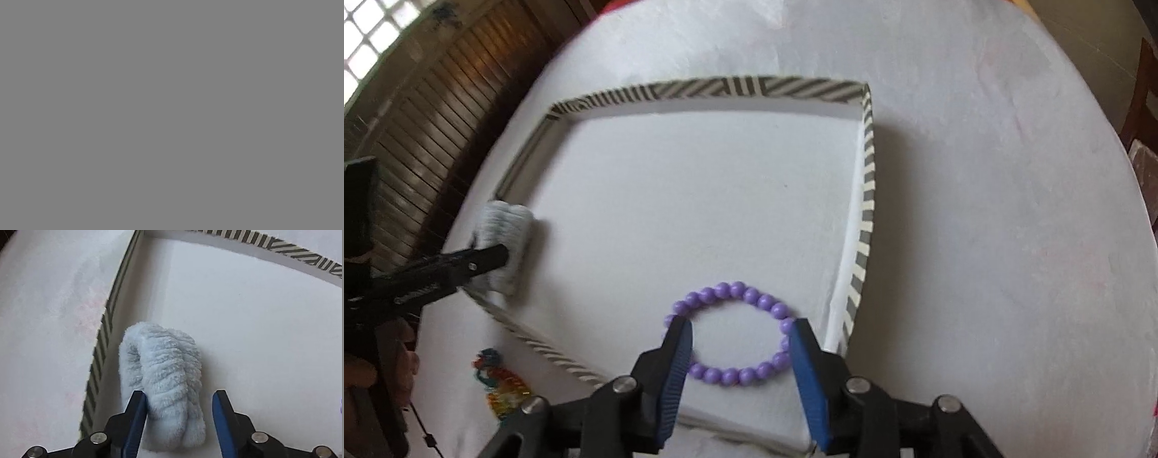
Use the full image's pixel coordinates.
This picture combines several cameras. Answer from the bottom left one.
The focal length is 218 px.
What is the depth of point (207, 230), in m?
0.21
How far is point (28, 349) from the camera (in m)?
0.16
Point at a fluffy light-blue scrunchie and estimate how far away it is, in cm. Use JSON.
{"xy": [165, 380], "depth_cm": 11.8}
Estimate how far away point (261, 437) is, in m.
0.07
